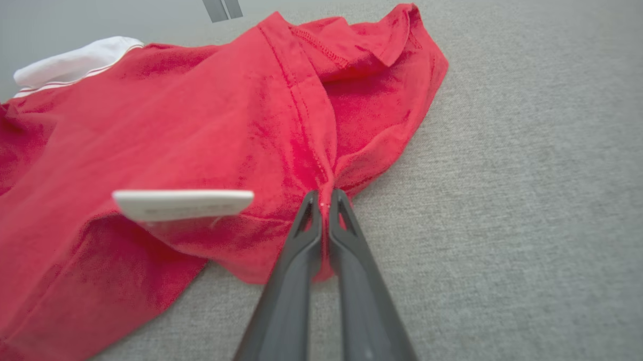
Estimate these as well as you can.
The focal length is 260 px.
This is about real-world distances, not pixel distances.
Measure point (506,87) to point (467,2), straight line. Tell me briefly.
Straight-line distance, point (506,87) to point (467,2): 0.142 meters.

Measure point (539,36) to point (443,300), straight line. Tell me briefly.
Straight-line distance, point (539,36) to point (443,300): 0.213 meters.

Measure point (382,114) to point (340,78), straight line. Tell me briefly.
Straight-line distance, point (382,114) to point (340,78): 0.035 meters.

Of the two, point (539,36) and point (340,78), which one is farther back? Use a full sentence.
Comparing how far point (539,36) and point (340,78) are from the camera, the farther is point (539,36).

